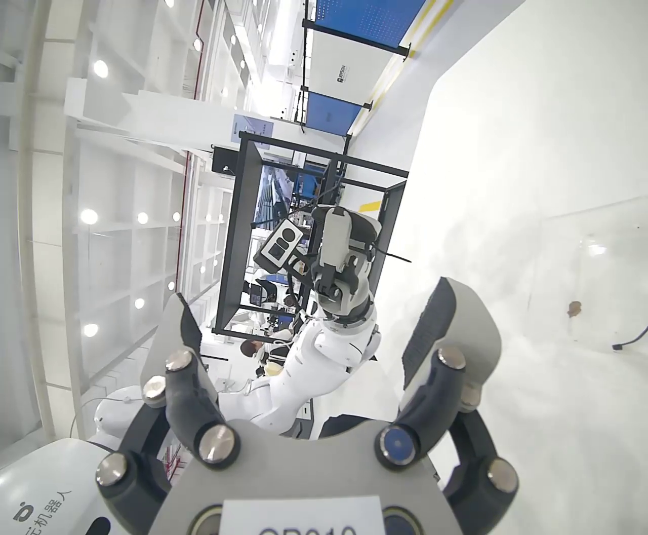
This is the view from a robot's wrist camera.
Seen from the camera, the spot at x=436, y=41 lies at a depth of 177.6 cm.
